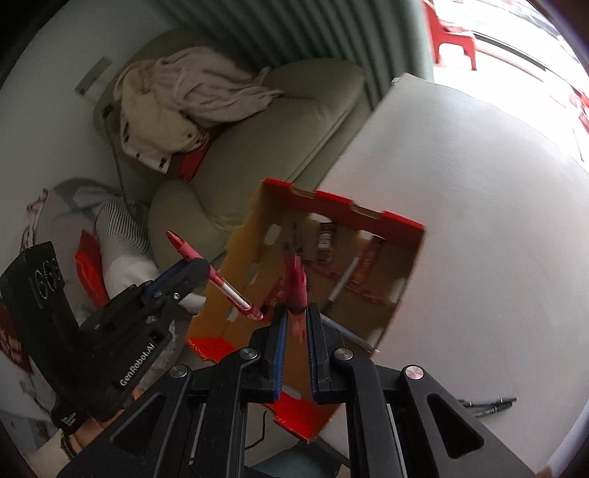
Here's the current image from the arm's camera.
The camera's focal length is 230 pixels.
The photo places the white pen near (x=344, y=281) at a depth of 12.3 inches.
The distance of the open cardboard box near (x=368, y=215) from the white pen near (x=344, y=281) is about 4.0 inches.
Of the white table near (x=479, y=220) and the spot at (x=197, y=234), the one sitting further away is the spot at (x=197, y=234).
Along the camera's viewing axis, the spot at (x=138, y=84) is 22.6 inches out.
The open cardboard box near (x=368, y=215) has a depth from the camera of 10.5 inches.
Straight-line distance, the spot at (x=138, y=84) to the spot at (x=197, y=234): 28.7 inches.
Looking at the spot at (x=474, y=248) and the spot at (x=202, y=318), the one further back is the spot at (x=202, y=318).
